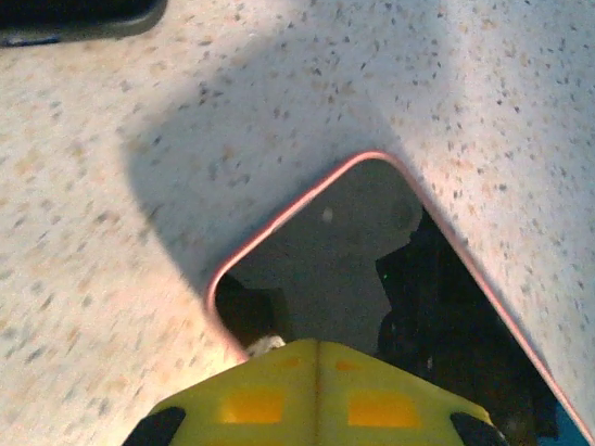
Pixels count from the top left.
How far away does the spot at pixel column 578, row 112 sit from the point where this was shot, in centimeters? It's 16.6 cm away.
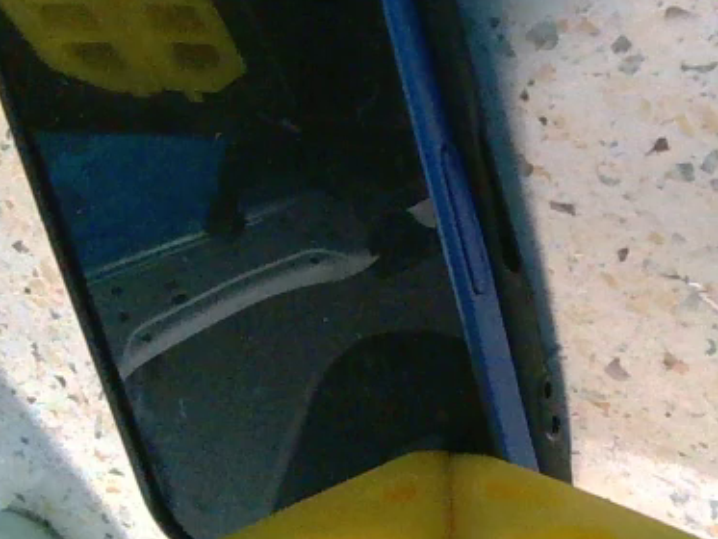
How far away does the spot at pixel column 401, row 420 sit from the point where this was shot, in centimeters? It's 10.5 cm away.
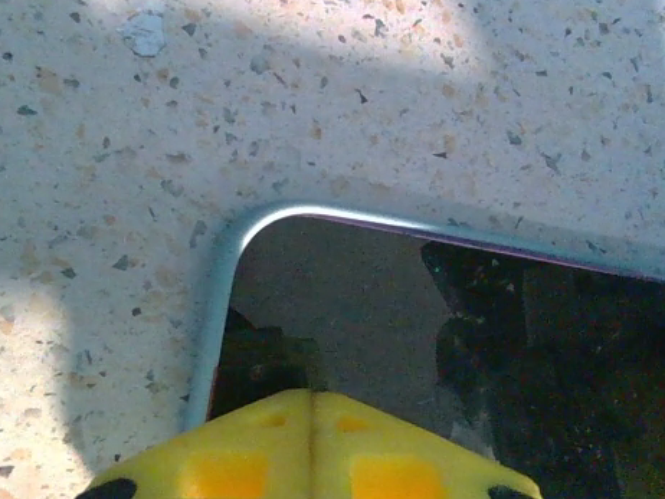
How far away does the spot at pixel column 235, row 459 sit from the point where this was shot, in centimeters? It's 7.2 cm away.
